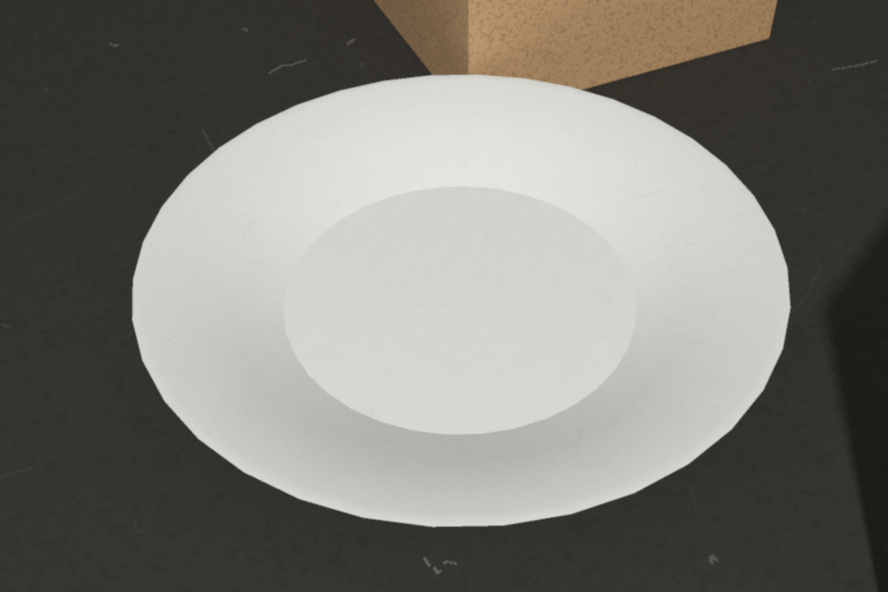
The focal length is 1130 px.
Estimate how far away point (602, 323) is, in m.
0.294
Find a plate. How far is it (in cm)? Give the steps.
Location: (461, 301)
Endpoints: (133, 300), (789, 300)
Size in pixels = 789 - 133 = 656 px
Physical size ≈ 16.2 cm
Distance from the camera = focal length · physical size / size in pixels = 1130 · 16.2 / 656 = 27.9 cm
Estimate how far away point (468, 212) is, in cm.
32.7
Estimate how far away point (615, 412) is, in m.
0.266
